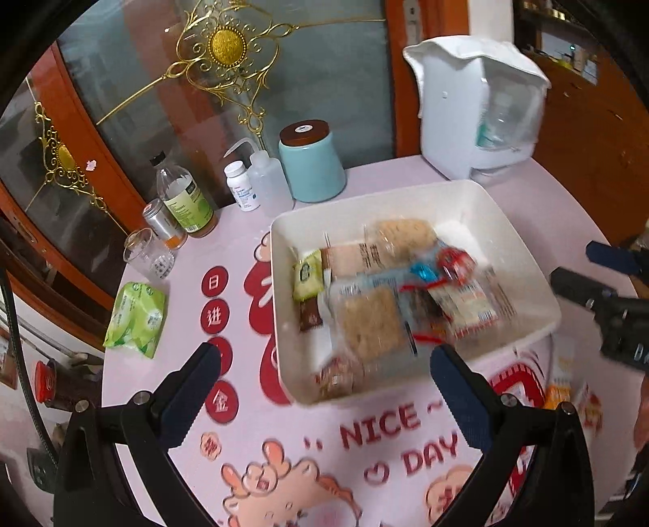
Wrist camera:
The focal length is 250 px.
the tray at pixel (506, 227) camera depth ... 26.7 centimeters.
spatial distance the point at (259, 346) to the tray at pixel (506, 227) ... 37.8 centimeters.
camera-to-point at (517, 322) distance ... 24.0 centimeters.
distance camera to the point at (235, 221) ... 48.2 centimeters.
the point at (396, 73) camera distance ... 36.5 centimeters.
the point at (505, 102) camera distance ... 27.2 centimeters.
